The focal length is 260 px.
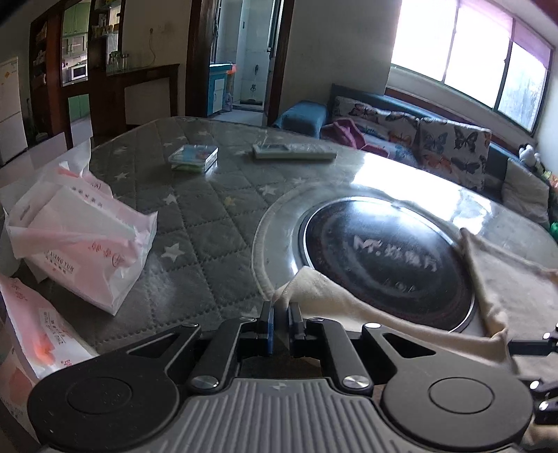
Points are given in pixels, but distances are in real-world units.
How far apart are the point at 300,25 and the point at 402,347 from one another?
7.068 ft

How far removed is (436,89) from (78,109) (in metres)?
4.384

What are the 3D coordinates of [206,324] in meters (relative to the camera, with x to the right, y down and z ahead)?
(-0.060, 0.063, 0.199)

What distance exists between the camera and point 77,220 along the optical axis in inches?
6.05

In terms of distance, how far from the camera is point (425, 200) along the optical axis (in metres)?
0.425

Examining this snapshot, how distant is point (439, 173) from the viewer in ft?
4.913

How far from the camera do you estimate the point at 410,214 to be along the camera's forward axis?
37.7cm

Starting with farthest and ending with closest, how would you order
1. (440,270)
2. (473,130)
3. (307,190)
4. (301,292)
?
(473,130) → (307,190) → (440,270) → (301,292)

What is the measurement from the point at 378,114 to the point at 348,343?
1.834 metres

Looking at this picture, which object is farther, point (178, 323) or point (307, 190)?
point (307, 190)

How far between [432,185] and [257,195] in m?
0.395

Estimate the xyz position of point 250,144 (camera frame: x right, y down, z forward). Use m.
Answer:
(-0.059, -0.206, 0.496)

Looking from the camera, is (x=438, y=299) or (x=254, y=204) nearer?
(x=438, y=299)

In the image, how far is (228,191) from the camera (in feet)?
1.160

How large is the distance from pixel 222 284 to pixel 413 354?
185 millimetres

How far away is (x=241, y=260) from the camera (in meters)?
0.258

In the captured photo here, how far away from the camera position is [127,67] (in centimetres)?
178.1

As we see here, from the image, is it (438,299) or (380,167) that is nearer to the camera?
(438,299)

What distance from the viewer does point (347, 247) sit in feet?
0.971

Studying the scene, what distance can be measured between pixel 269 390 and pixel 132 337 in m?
0.169

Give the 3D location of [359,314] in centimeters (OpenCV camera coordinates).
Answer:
(6.3, 5.5, 19.7)

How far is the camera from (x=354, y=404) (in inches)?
2.08

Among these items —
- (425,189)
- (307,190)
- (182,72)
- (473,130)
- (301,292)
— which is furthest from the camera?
(182,72)
